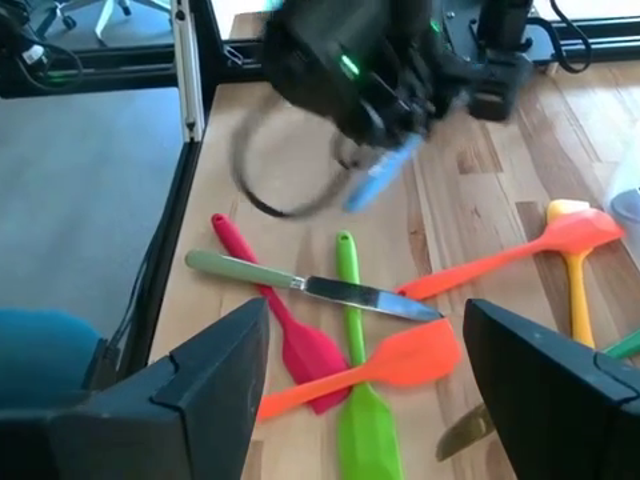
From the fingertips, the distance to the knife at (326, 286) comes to 10 in.
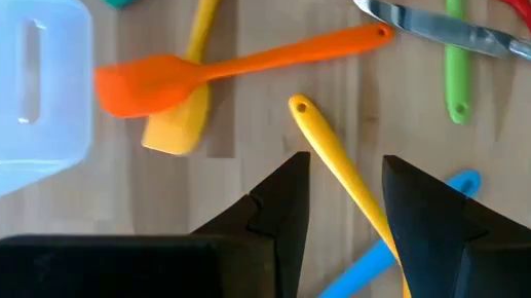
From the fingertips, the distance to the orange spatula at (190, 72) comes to 6 in.
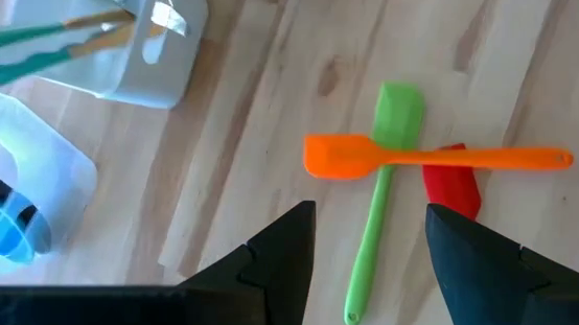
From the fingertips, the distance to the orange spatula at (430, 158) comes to 7 in.
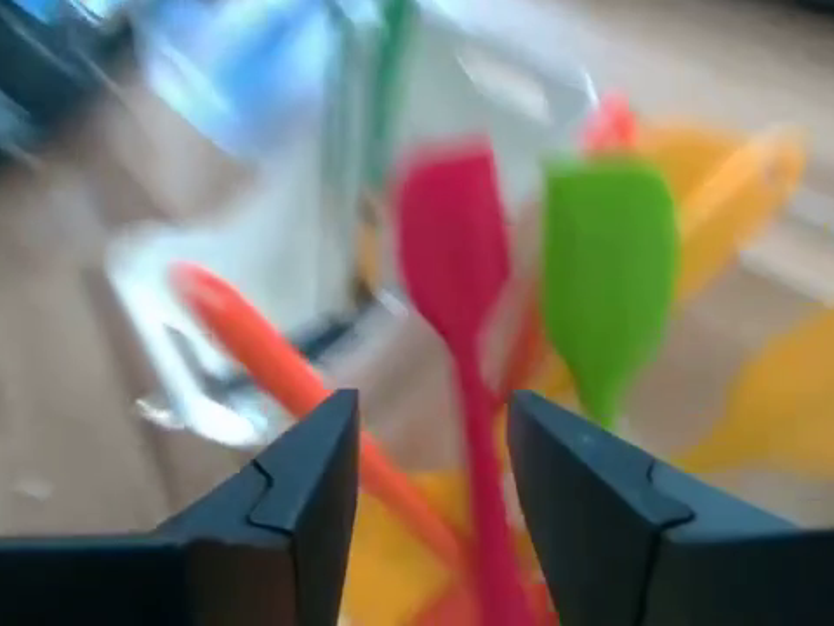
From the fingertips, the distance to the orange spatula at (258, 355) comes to 3 in.
